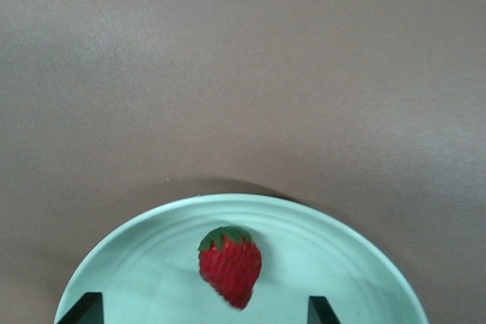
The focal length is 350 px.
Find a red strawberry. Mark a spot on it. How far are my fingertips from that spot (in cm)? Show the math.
Where the fingertips would meet: pixel (206, 315), depth ~ 16.4 cm
Red strawberry: pixel (230, 258), depth ~ 17.0 cm
Forward = object depth - fingertip depth = 17.0 - 16.4 = 0.6 cm
Right of the fingertips ~ 1.1 cm
Down from the fingertips ~ -2.6 cm
Distance = sqrt(forward**2 + right**2 + down**2) = sqrt(0.6**2 + 1.1**2 + (-2.6)**2) = 2.9 cm
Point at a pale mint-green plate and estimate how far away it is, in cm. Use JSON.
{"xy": [167, 321], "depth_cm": 20.1}
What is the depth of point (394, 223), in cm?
18.4
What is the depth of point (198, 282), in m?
0.195
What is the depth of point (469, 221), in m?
0.180
